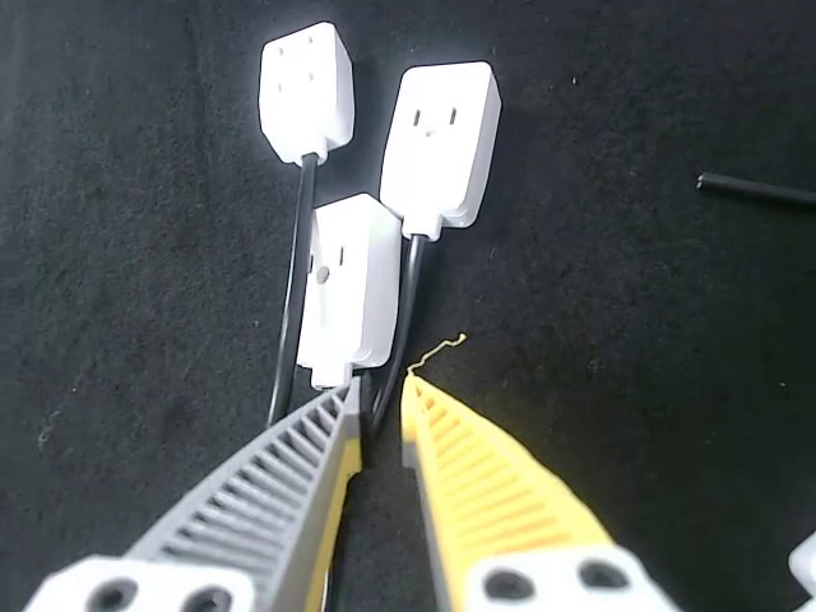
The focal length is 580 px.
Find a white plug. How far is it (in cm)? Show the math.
Position in the image: (307, 86)
Endpoints: (259, 98), (352, 90)
Apparent span = √((352 - 259)² + (98 - 90)²) = 93 px
True span ≈ 3.2 cm
Depth = focal length × true span / apparent span = 580 × 3.2 / 93 = 20.0 cm
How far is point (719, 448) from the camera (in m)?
0.139
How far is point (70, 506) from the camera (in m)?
0.192
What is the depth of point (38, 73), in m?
0.280
